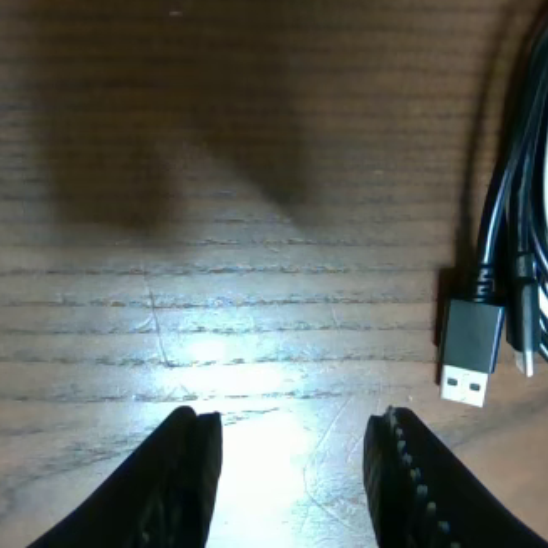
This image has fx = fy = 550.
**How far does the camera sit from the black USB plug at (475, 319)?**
14 cm

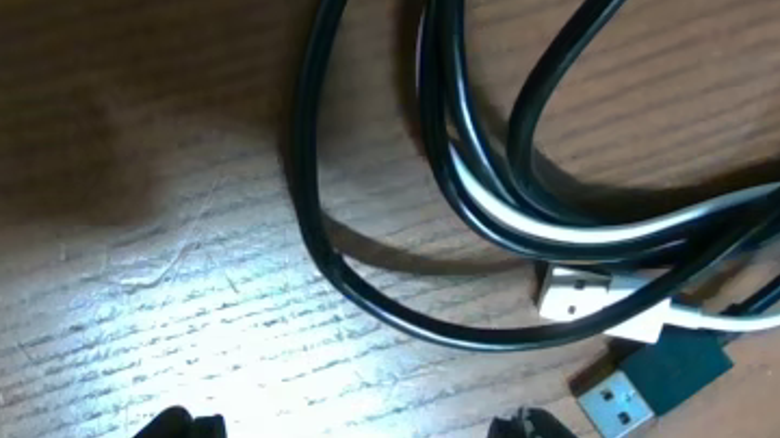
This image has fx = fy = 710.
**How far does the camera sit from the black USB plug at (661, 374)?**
16 cm

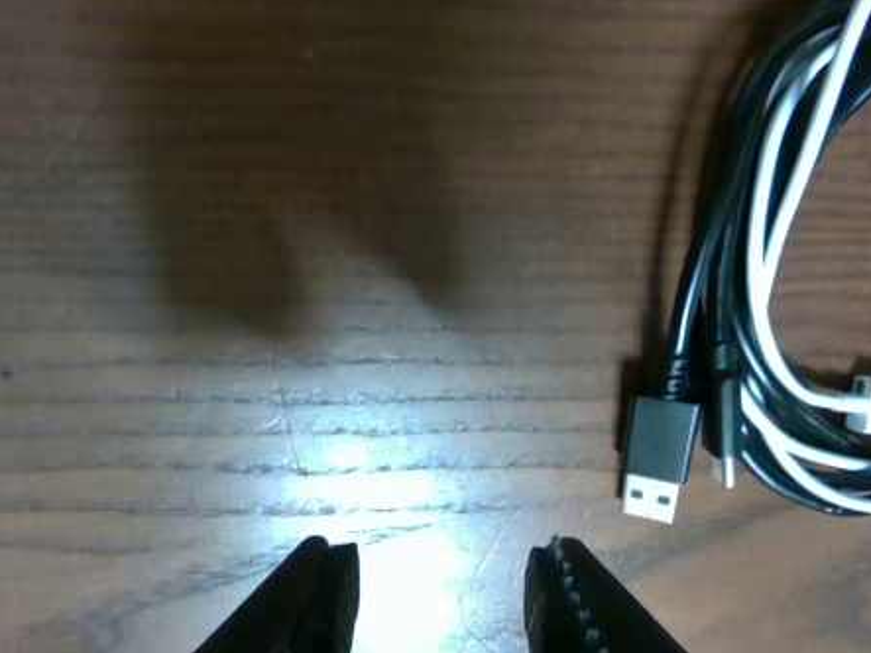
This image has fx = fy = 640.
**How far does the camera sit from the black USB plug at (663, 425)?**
14 cm

